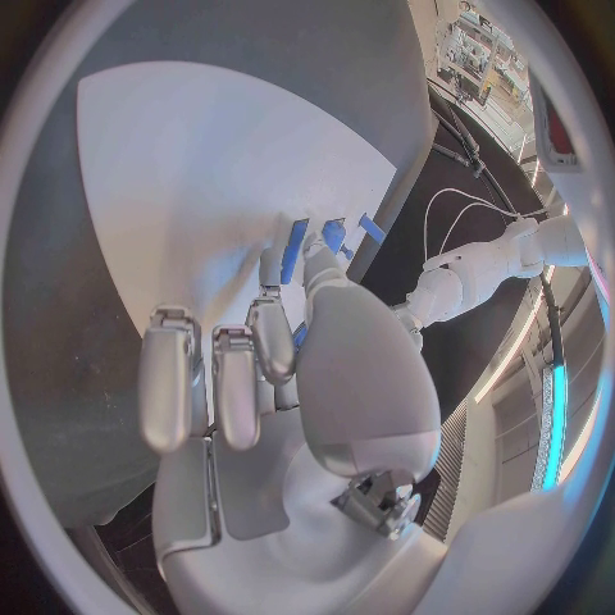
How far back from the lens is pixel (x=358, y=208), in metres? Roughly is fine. around 0.23 metres
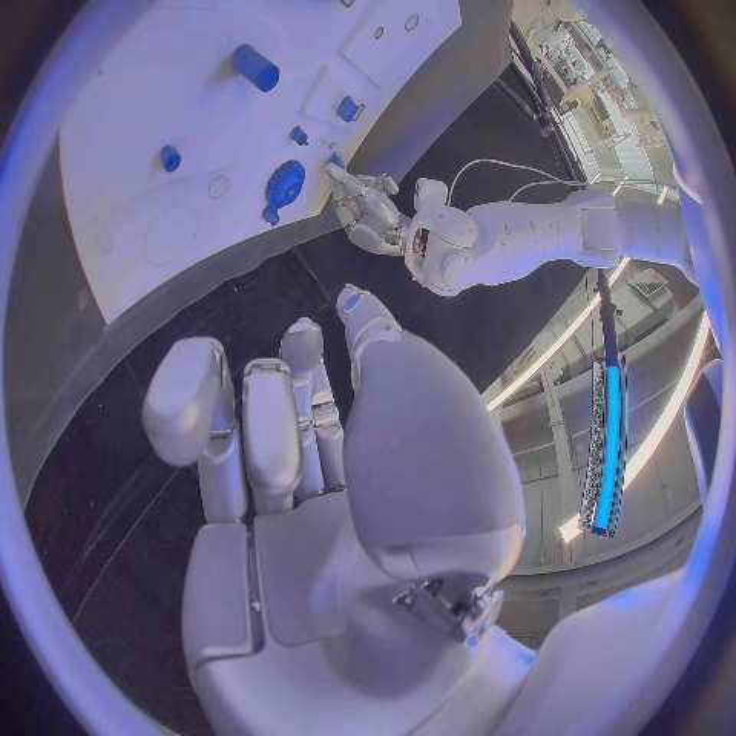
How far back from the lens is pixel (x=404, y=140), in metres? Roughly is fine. around 0.38 metres
